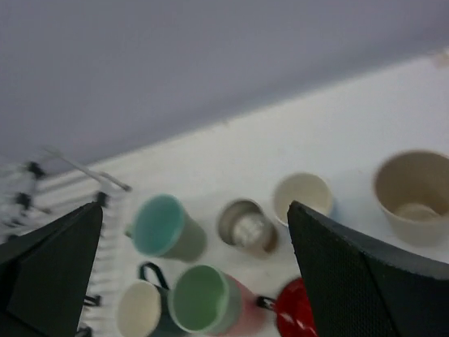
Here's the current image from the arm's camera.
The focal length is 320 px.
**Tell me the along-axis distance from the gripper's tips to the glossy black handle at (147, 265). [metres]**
about 0.120 metres

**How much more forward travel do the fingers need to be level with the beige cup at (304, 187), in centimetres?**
about 17.3 centimetres

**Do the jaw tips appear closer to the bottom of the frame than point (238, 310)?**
no

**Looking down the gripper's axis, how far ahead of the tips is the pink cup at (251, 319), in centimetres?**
about 2.6 centimetres

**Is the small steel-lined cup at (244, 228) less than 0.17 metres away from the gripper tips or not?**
no

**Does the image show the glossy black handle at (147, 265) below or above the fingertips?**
below

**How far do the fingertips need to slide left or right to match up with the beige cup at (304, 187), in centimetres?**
right 15.1 centimetres

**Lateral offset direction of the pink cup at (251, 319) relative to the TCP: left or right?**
right

